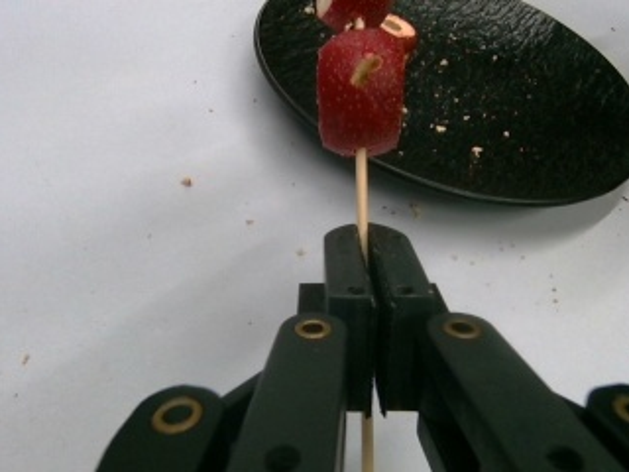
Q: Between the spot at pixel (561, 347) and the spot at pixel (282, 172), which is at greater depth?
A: The spot at pixel (282, 172).
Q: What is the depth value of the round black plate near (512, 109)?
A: About 22.8cm.
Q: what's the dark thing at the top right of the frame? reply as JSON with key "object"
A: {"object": "black plate"}
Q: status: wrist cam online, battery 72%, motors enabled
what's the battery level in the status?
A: The battery is at 72%.
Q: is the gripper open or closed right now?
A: The gripper is closed, pinching a thin wooden stick.
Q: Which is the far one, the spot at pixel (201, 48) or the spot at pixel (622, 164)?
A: The spot at pixel (201, 48).
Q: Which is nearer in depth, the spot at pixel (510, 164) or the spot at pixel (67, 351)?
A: The spot at pixel (67, 351).
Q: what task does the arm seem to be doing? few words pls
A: Handling a skewer of red food pieces
